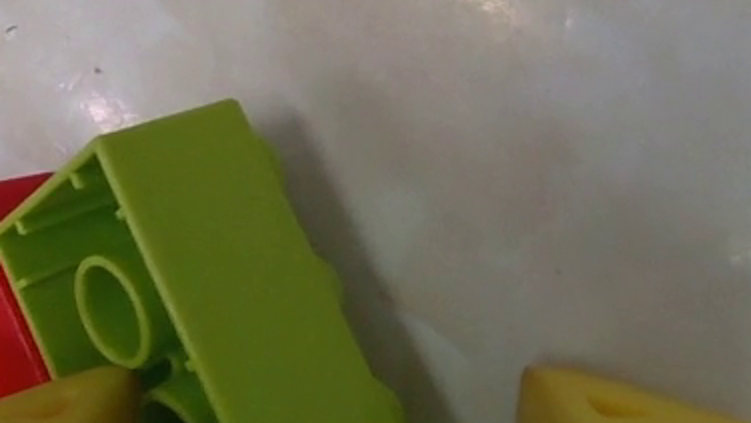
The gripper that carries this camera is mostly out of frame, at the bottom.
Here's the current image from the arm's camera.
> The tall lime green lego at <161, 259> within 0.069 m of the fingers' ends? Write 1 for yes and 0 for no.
1
